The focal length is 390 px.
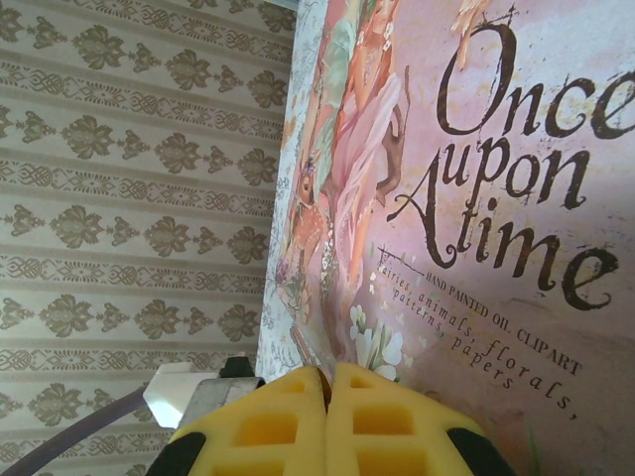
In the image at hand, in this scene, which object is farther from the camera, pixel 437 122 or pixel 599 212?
pixel 437 122

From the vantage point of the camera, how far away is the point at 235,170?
0.685 metres

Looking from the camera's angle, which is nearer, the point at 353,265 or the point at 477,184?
the point at 477,184

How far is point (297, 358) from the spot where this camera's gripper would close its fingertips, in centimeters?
36.2

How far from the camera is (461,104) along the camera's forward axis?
0.097 metres

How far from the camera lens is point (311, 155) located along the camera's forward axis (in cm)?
20.0

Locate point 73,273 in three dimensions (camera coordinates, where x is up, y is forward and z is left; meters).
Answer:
(-0.056, 0.605, 0.389)

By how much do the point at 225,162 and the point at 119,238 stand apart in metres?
0.215

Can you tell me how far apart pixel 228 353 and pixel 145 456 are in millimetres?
214

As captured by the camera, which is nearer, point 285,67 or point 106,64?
point 106,64

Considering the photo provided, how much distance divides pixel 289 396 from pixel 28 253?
0.671 m

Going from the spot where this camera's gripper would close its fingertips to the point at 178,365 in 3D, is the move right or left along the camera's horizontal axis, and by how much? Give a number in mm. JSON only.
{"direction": "left", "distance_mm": 60}

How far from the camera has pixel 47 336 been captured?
59.5 centimetres

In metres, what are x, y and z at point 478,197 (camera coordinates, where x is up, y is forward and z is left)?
(0.009, 0.088, -0.036)

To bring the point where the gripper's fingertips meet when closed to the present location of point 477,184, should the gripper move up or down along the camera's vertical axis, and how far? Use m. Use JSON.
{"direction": "up", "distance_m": 0.048}

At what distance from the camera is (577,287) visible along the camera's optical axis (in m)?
0.064

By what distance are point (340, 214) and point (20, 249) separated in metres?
0.624

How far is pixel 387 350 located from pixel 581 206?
0.070 metres

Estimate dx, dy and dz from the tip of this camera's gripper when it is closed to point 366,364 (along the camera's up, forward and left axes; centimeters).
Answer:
(-0.6, 3.5, -1.4)

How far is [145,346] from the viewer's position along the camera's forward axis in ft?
2.121

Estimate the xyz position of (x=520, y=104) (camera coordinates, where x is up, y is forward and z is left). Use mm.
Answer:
(28, 80, -42)

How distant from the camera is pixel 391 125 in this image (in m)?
0.129

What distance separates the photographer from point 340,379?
8.2 cm

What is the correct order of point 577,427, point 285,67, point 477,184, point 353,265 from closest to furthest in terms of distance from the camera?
point 577,427 < point 477,184 < point 353,265 < point 285,67

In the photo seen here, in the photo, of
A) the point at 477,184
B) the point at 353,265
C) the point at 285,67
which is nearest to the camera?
the point at 477,184

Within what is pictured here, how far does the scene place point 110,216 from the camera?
2.034ft
